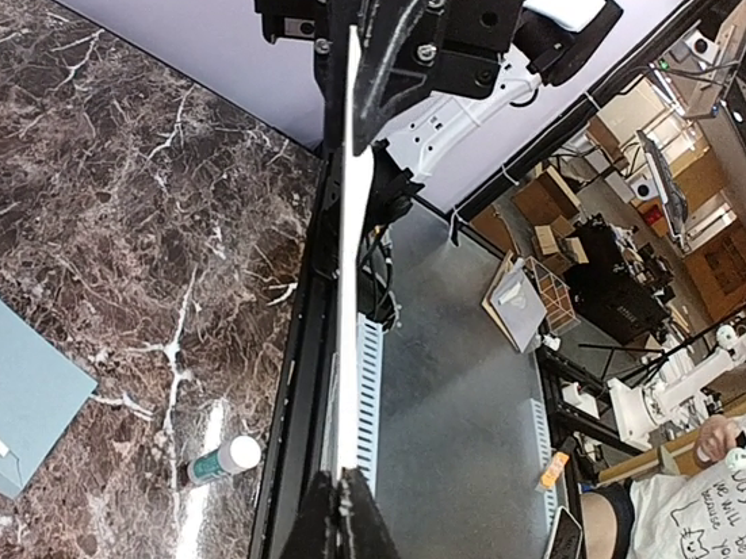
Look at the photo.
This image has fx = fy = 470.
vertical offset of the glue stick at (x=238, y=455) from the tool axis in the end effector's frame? Down 16.0 cm
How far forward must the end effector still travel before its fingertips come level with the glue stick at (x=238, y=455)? 14.0 cm
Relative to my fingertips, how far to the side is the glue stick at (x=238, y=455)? Left 6.3 cm
